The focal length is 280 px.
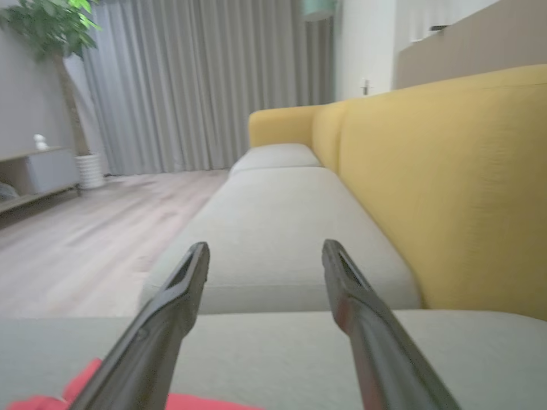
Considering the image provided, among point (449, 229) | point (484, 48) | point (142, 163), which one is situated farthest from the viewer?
point (142, 163)

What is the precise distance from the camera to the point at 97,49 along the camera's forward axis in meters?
3.23

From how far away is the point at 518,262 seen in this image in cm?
42.9

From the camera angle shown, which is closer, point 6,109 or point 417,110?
point 417,110

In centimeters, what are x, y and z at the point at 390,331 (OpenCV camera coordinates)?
(2.8, 3.1, 6.7)

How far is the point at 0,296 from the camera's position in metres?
1.09

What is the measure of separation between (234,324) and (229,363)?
0.07 metres

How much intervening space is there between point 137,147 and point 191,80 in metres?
1.08

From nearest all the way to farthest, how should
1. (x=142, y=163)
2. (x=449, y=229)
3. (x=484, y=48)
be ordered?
1. (x=449, y=229)
2. (x=484, y=48)
3. (x=142, y=163)

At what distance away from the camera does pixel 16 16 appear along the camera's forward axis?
7.829ft

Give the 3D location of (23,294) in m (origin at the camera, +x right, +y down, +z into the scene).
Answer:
(-1.072, 0.379, 1.106)

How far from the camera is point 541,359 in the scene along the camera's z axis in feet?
0.95

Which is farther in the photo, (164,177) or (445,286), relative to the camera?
(164,177)

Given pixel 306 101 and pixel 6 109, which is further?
pixel 306 101

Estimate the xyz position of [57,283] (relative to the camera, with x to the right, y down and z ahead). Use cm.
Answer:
(-96.8, 34.9, 117.9)

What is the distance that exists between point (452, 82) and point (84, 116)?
371.1 cm

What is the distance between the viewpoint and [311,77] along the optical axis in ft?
10.84

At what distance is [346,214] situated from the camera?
77.3cm

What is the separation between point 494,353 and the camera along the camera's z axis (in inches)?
11.75

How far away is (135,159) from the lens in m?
3.59

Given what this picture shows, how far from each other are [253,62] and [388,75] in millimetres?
2068

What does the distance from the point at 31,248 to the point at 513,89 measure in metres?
2.14

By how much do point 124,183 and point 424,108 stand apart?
3.23 meters
